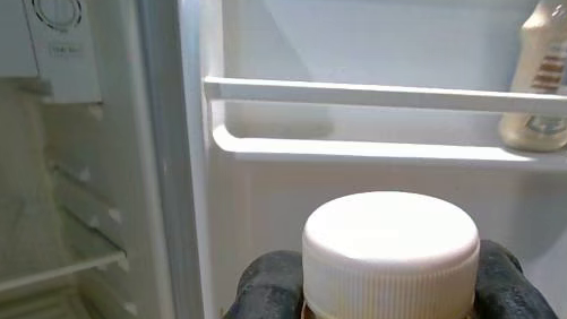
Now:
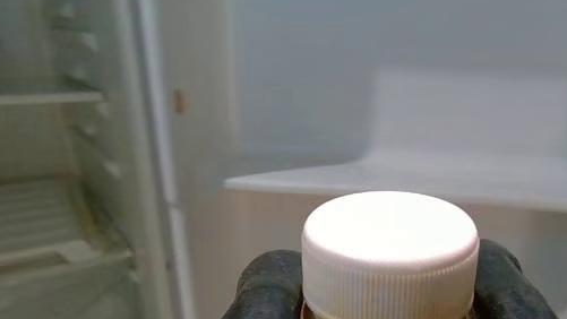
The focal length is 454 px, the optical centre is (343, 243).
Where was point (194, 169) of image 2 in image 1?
out of view
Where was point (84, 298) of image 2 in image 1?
out of view
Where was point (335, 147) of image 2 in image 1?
hidden
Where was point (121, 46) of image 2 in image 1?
[157, 243]
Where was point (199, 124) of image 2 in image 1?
hidden
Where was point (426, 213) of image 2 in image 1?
on the gripper
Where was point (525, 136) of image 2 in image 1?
hidden
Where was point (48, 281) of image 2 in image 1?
out of view
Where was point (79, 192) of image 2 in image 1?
[83, 306]
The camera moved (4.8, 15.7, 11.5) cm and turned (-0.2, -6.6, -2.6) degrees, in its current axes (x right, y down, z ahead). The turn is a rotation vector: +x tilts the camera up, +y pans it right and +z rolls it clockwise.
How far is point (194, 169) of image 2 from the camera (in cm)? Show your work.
In image 1: out of view, so can't triangulate
Depth by eye: about 33.6 cm
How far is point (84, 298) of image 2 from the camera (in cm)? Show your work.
In image 1: out of view, so can't triangulate
Depth by eye: about 54.0 cm
